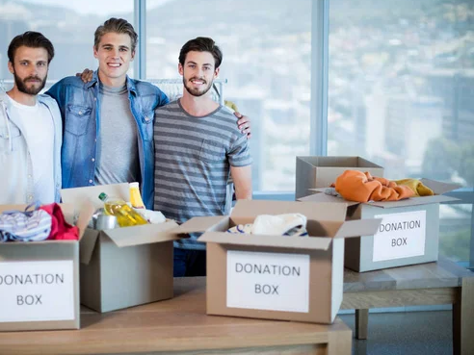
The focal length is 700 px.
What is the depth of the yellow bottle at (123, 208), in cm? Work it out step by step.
Endpoints: (100, 193), (138, 225)
True size ≈ 14.1 cm
Size in the image = √((138 − 100)² + (225 − 193)²) = 50 px
Depth = focal length × true size ÷ size in the image = 700 × 14.1 ÷ 50 = 197.4 cm
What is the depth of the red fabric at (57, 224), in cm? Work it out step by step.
Endpoints: (39, 207), (78, 239)
True size ≈ 12.8 cm
Size in the image = √((78 − 39)² + (239 − 207)²) = 50 px
Depth = focal length × true size ÷ size in the image = 700 × 12.8 ÷ 50 = 179.2 cm
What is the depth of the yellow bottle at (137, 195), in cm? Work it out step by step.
Endpoints: (131, 182), (138, 208)
True size ≈ 8.5 cm
Size in the image = √((138 − 131)² + (208 − 182)²) = 27 px
Depth = focal length × true size ÷ size in the image = 700 × 8.5 ÷ 27 = 220.4 cm
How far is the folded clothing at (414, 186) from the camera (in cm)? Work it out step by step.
Endpoints: (394, 181), (434, 194)
True size ≈ 14.8 cm
Size in the image = √((434 − 394)² + (194 − 181)²) = 42 px
Depth = focal length × true size ÷ size in the image = 700 × 14.8 ÷ 42 = 246.7 cm
